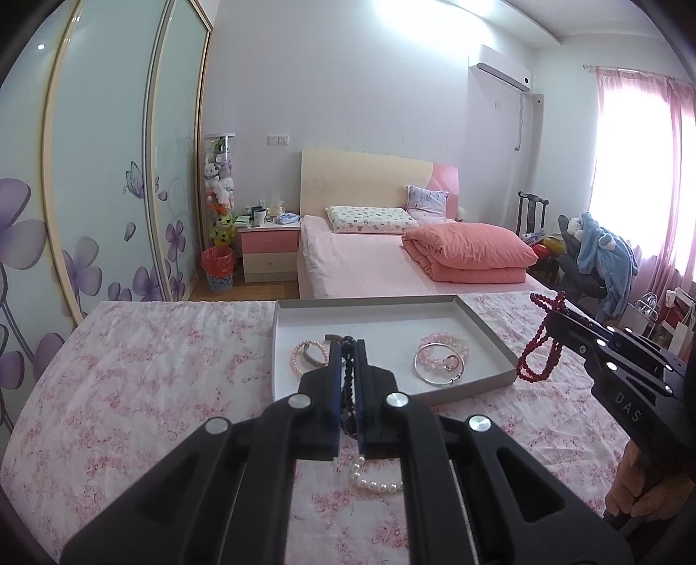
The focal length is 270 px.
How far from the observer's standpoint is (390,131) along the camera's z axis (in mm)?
2053

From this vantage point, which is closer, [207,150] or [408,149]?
[207,150]

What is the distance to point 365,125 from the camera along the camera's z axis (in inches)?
78.41

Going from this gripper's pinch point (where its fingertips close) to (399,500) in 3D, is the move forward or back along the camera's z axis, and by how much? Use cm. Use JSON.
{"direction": "forward", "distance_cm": 4.9}

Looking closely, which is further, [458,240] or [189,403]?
[458,240]

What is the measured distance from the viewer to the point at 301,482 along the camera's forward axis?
0.631ft

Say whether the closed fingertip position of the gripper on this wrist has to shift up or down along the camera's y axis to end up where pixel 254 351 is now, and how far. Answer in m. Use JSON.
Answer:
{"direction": "down", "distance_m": 0.060}

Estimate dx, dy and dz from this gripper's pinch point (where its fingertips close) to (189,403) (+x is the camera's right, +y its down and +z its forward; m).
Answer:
(-0.183, 0.105, 0.120)

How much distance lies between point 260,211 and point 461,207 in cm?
196.5

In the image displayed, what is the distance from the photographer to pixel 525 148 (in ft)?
7.736

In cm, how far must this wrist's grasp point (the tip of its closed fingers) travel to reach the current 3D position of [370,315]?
31.9

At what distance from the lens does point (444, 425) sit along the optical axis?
6.8cm

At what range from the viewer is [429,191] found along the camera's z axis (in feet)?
7.213

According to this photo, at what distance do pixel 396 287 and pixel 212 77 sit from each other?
2.185 m

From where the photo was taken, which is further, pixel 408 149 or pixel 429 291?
pixel 408 149

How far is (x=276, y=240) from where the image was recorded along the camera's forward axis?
192.0 cm

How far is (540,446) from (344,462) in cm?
23.4

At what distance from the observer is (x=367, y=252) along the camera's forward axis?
1.569 meters

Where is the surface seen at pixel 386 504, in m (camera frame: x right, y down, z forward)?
(0.035, 0.197, 0.176)

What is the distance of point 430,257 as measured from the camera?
139.7cm

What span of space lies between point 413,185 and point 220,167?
1632 millimetres

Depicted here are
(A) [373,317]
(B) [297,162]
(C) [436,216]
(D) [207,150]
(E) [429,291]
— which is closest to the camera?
(A) [373,317]

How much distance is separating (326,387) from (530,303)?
638 millimetres

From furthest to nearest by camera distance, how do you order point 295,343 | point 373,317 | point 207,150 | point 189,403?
1. point 207,150
2. point 373,317
3. point 295,343
4. point 189,403

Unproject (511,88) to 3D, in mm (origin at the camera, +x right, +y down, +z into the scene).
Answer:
(1876, -2220, 1986)

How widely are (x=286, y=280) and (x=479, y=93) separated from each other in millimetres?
2681

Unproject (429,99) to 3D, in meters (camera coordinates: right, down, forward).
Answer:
(0.761, -1.709, 1.961)
